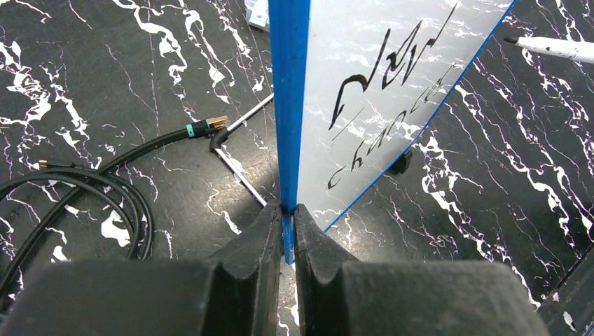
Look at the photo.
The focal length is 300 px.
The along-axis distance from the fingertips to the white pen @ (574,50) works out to 8 cm.
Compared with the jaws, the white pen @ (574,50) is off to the right.
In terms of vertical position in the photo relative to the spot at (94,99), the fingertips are further down.
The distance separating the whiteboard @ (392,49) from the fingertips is 8 cm.
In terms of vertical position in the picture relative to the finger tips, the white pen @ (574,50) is further up.
